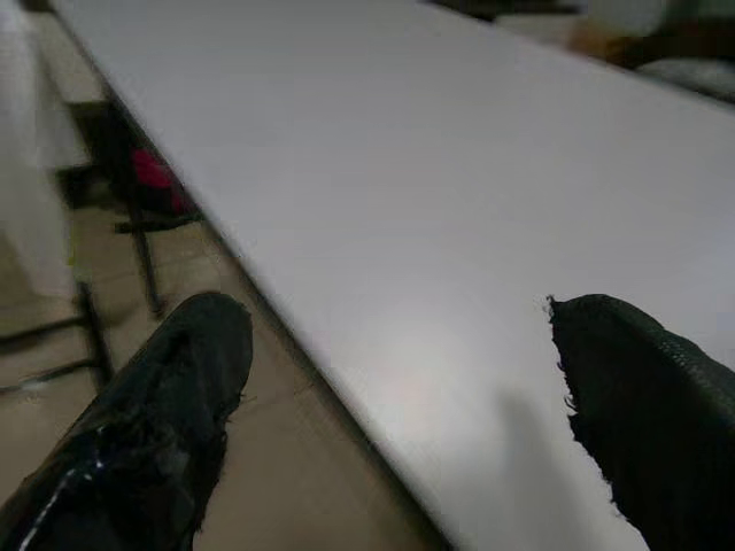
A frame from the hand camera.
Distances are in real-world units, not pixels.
Between point (496, 437) and point (287, 455), the distance is 80.2cm.
The difference in camera distance, point (287, 217) minus point (432, 363), is 7.0cm.
Seen from the camera, point (496, 437) lies at a depth of 15.3cm.
The camera is separated from point (526, 482) by 14.1cm.
The vector from point (374, 402) to point (287, 217) has a length of 12.1cm.
